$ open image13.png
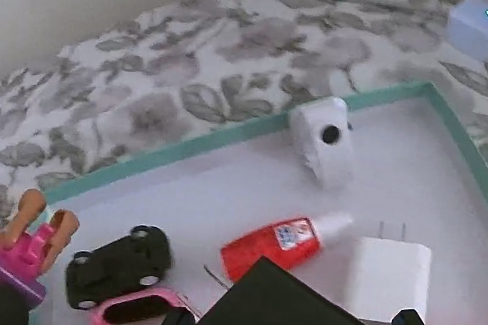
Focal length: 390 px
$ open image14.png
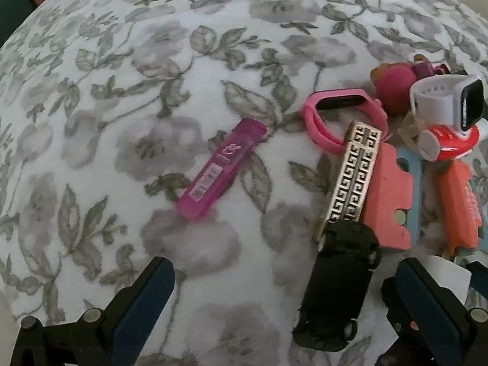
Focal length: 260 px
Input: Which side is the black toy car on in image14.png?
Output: Right
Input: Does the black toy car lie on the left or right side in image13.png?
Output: Left
